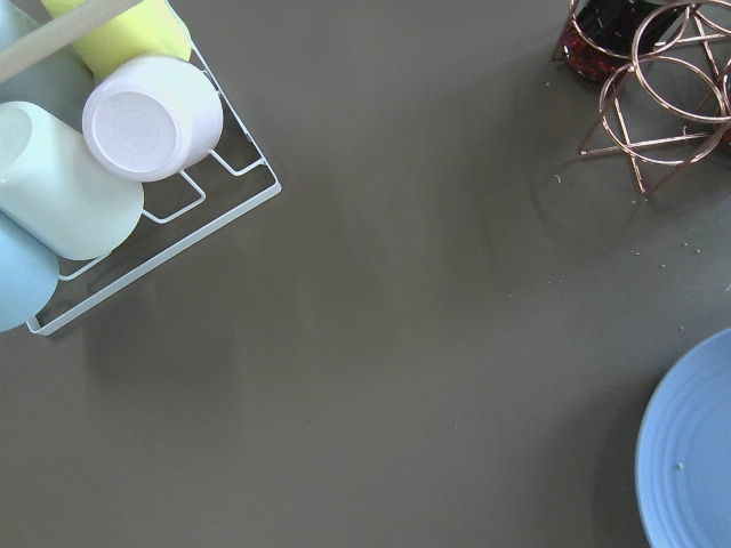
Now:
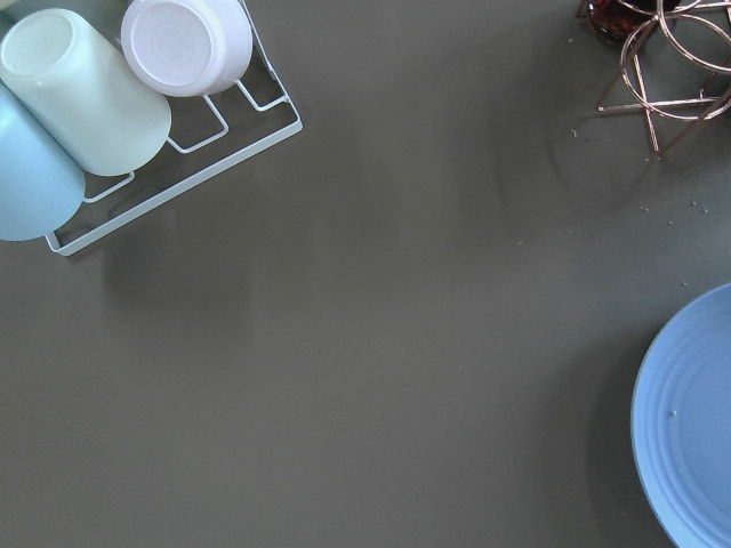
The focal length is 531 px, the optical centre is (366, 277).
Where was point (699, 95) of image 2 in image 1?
[682, 132]
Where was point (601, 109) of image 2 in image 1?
[583, 152]
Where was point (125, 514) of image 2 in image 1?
out of view
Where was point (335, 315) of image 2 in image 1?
[324, 382]
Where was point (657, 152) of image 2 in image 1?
[644, 194]
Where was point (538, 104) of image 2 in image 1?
[519, 151]
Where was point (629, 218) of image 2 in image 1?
[620, 263]
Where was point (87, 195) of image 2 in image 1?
[63, 274]
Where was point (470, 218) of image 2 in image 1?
[457, 273]
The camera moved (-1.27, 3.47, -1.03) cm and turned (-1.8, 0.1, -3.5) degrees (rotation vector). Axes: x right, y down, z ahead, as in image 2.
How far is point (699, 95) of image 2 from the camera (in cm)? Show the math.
Match in image 1: (682, 132)
Lens distortion: small
With the camera's turn undone = (682, 132) rotated by (1.8, -0.1, 3.5) degrees = (692, 134)
Shift in y = 134 − 95 = 39 px
Pixels from centre = 134 − 277 = -143 px
Depth = (focal length × move down − pixels from centre × move ahead) ÷ shift = (531 × 3.47 − (-143) × (-1.03)) ÷ 39 = (1842.57 − 147.29) ÷ 39 = 1695.28 ÷ 39 = 43.5 cm
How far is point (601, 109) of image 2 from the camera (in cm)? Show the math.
Match in image 1: (583, 152)
Lens distortion: small
With the camera's turn undone = (583, 152) rotated by (1.8, -0.1, 3.5) degrees = (591, 148)
Shift in y = 148 − 109 = 39 px
Pixels from centre = 148 − 277 = -129 px
Depth = (focal length × move down − pixels from centre × move ahead) ÷ shift = (531 × 3.47 − (-129) × (-1.03)) ÷ 39 = (1842.57 − 132.87) ÷ 39 = 1709.7 ÷ 39 = 43.8 cm
